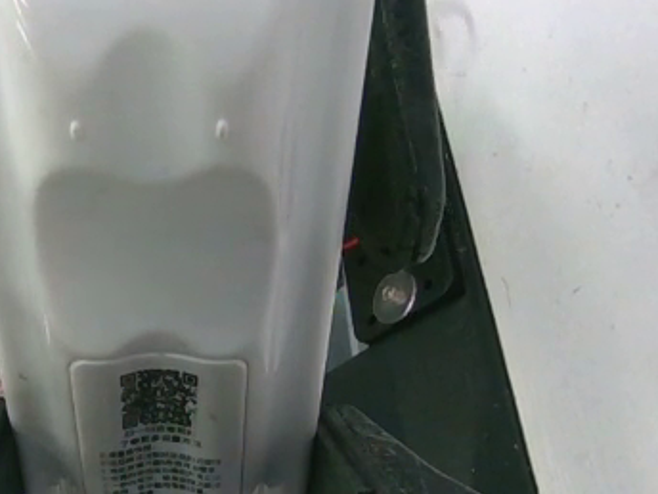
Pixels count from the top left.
### ok so the point at [119, 403] and the point at [569, 309], which one is further away from the camera in this shot
Reply in plain English.
Ranking the point at [119, 403] and the point at [569, 309] by depth, the farther comes out as the point at [569, 309].

### How far away from the viewer does the printed label located at [161, 477] sit in cm? Reply in plain English.
The printed label located at [161, 477] is at a depth of 12.0 centimetres.

### Given the point at [71, 297] and the point at [511, 156], return the one farther from the camera. Reply in plain English.
Of the point at [71, 297] and the point at [511, 156], the one farther from the camera is the point at [511, 156].

